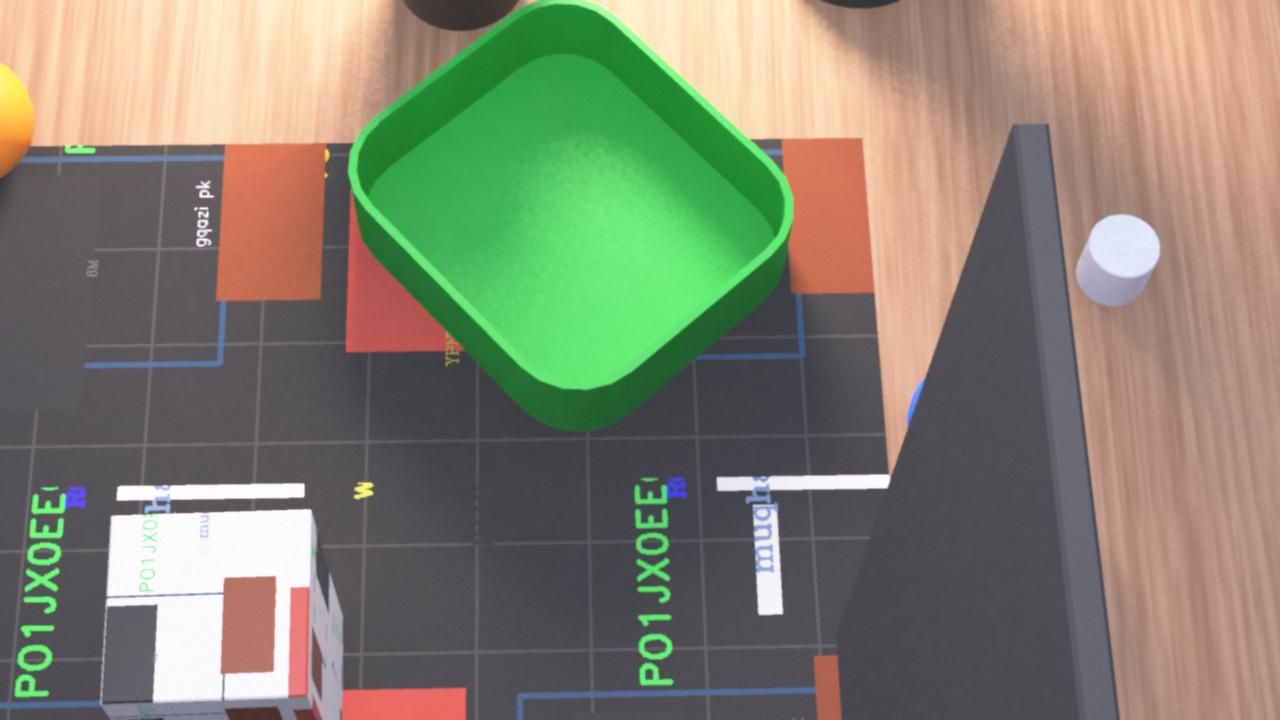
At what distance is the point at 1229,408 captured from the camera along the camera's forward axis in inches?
39.42

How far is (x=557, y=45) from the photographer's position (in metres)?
1.059

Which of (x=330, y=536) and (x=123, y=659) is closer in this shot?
(x=123, y=659)

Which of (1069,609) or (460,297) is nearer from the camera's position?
(1069,609)

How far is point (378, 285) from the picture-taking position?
3.331ft

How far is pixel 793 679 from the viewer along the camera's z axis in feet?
3.093

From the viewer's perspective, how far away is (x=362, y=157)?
1001 millimetres

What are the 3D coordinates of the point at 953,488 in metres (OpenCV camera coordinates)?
(0.081, 0.033, 0.576)

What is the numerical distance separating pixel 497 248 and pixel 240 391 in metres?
0.133

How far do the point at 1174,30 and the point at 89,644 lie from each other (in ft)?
1.913

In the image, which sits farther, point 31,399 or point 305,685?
point 31,399

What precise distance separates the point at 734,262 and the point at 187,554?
0.311m

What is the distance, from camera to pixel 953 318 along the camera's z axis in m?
0.572

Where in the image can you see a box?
(221,619)

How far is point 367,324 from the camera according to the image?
100.7 cm

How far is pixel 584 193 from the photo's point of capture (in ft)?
3.394

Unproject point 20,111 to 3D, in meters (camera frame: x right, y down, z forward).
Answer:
(-0.278, -0.111, 1.003)

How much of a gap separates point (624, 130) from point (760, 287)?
11.0 cm
